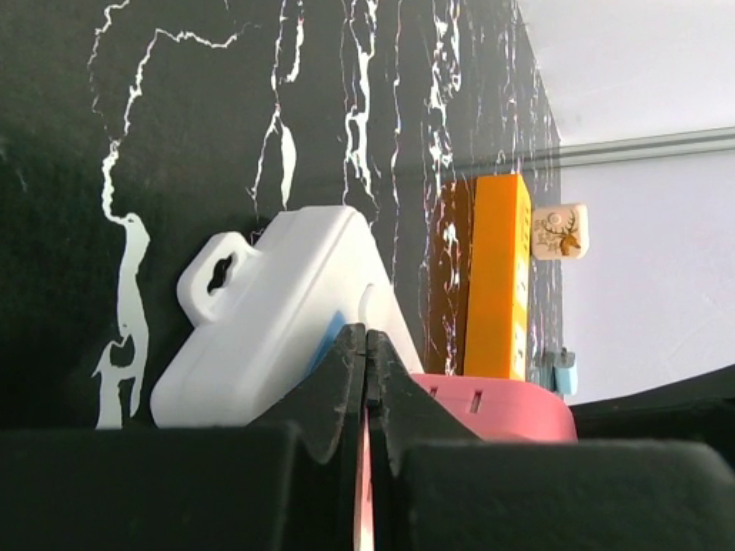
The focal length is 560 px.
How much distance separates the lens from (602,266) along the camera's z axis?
889mm

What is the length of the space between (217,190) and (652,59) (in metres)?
0.71

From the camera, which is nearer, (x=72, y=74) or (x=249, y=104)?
(x=72, y=74)

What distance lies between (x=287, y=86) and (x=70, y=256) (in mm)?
101

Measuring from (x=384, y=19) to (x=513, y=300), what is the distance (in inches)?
7.51

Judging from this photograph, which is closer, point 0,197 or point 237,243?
point 0,197

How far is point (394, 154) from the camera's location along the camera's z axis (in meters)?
0.27

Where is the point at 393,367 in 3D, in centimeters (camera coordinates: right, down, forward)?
(0.5, 1.8, 11.2)

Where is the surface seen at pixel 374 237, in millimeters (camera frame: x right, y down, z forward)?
(3, -17, 247)

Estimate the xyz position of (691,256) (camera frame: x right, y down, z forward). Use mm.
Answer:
(498, -30, 841)

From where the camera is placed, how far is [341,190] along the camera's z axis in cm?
22.0

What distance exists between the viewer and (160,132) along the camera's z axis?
13.6cm

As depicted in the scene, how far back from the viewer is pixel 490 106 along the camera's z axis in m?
0.46

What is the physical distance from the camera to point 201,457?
0.03 m

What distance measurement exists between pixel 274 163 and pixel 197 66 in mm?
40

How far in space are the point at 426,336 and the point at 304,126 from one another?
0.14 meters

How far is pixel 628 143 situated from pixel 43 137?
3.110 ft

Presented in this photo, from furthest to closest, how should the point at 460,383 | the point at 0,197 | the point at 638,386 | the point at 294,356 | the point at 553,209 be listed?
the point at 638,386
the point at 553,209
the point at 460,383
the point at 294,356
the point at 0,197

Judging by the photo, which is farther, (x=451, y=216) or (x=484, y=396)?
(x=451, y=216)

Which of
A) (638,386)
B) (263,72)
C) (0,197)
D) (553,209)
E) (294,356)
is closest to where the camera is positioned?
(0,197)

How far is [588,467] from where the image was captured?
0.03 metres

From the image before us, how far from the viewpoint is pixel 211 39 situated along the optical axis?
0.505 ft

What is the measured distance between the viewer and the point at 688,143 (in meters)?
0.86
